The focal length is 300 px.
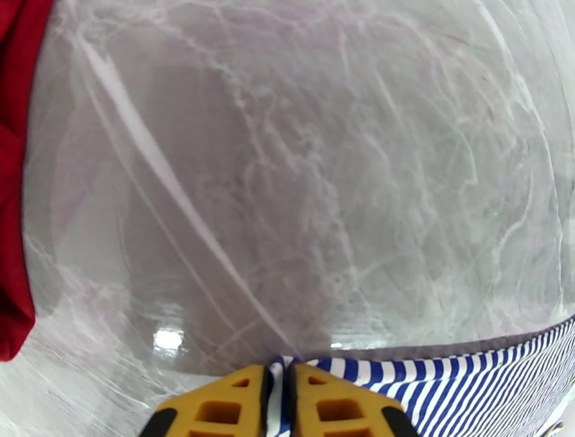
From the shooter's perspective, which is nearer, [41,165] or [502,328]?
[41,165]

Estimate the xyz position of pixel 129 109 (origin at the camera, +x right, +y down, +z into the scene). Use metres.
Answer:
(-0.040, -0.031, 0.068)

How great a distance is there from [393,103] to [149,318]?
0.096 meters

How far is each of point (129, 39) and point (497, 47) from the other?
12.3 centimetres

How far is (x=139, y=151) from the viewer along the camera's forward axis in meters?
0.071

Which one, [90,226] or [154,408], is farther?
[154,408]

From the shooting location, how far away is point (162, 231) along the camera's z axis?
0.077 metres

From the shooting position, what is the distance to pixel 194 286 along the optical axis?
8.3 cm

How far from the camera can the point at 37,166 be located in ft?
0.220

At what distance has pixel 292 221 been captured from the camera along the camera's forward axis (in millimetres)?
81

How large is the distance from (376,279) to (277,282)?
0.101 feet

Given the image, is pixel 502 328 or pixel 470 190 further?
pixel 502 328

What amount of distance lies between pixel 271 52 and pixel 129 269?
0.072 meters

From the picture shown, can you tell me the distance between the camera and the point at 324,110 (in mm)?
74

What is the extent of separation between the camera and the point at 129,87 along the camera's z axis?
0.216 ft

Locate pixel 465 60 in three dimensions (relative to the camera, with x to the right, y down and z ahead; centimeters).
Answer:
(6.1, -5.5, 7.3)

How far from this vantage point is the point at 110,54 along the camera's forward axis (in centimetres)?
6.2
